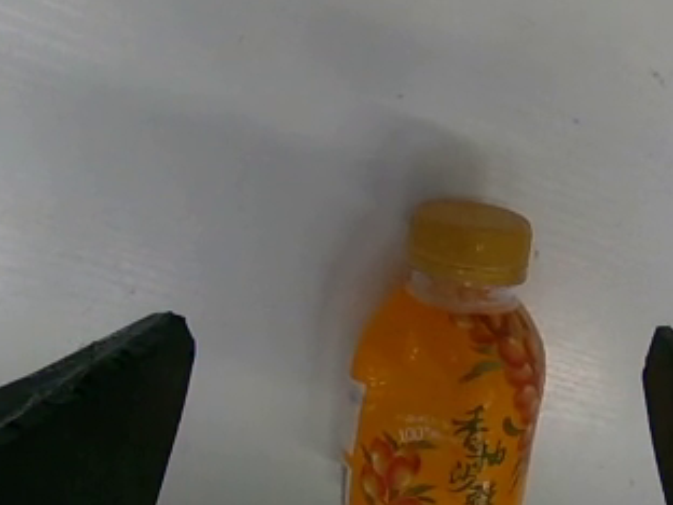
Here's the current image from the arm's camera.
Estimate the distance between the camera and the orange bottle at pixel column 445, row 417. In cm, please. 26.1
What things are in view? A drink bottle, a pale surface and dark gripper fingers.
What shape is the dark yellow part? It is a short cylinder with a round top.
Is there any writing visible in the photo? Yes, there is some writing visible.
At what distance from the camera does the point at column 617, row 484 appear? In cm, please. 35.4
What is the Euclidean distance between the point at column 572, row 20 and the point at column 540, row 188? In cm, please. 5.9
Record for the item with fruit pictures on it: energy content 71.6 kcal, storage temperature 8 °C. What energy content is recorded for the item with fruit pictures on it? 71.6 kcal
